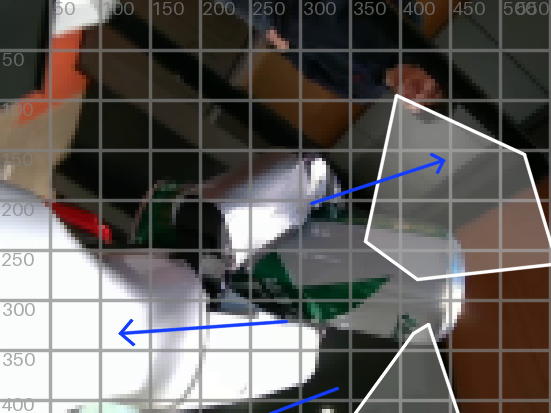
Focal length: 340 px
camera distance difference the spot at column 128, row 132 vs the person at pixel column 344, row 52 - 97 centimetres
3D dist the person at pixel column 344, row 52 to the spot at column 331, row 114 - 112 centimetres
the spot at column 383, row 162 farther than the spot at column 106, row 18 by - 203 centimetres
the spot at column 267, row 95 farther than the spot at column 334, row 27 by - 116 centimetres
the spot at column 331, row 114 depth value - 244 centimetres
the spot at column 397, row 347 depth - 265 centimetres
